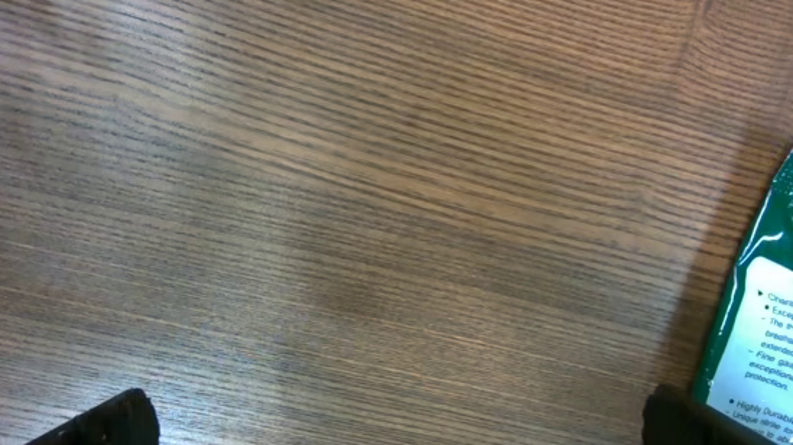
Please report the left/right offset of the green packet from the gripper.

0.13 metres to the right.

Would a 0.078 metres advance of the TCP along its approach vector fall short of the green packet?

Nope.

